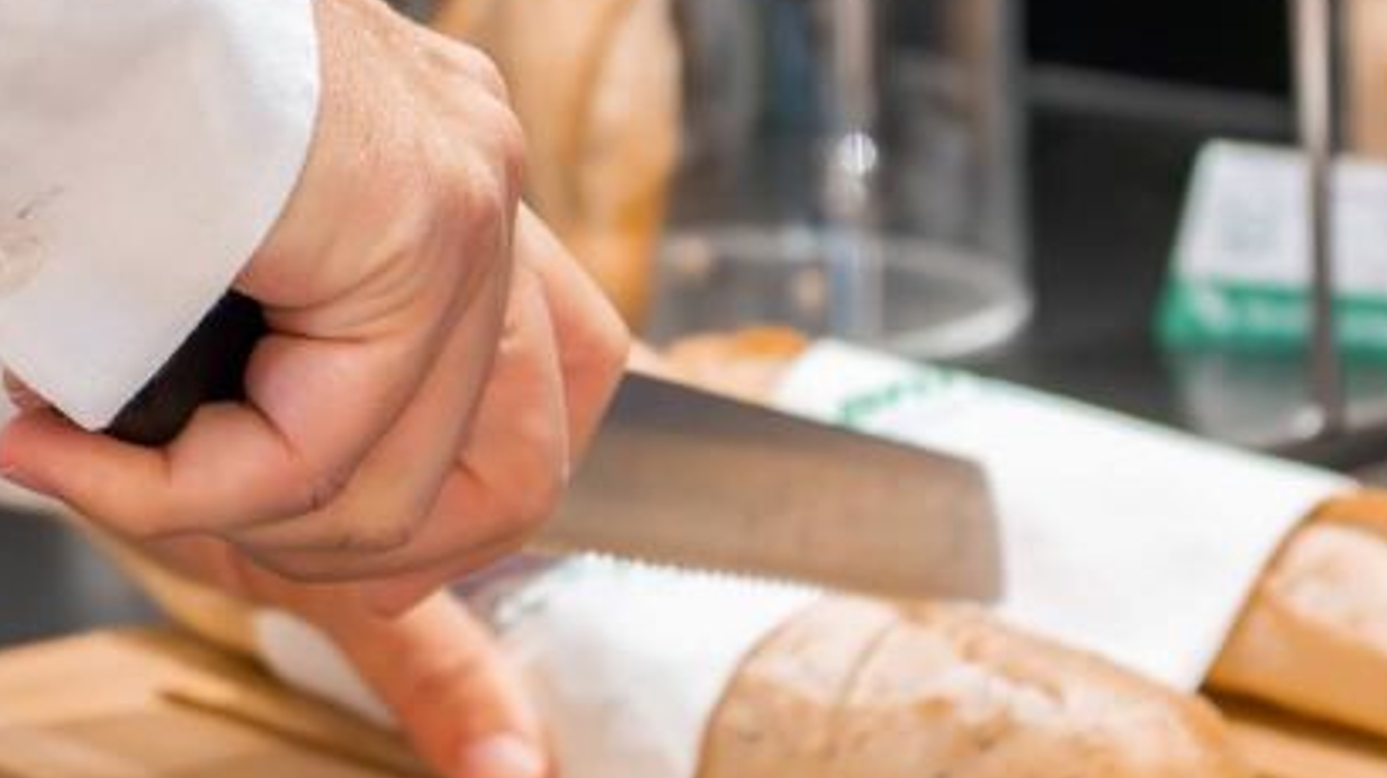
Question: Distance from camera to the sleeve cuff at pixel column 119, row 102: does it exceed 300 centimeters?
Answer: no

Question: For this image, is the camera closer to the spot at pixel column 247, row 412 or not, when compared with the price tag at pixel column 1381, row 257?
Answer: yes

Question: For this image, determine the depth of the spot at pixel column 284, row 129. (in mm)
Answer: It's about 1182 millimeters away.

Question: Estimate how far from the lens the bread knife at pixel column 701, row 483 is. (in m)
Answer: It's about 1.454 meters away.

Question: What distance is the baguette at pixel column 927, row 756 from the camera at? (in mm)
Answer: I'd say 1405 millimeters.

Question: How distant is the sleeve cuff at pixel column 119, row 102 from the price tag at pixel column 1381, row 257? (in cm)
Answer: Best guess: 80.6 centimeters.

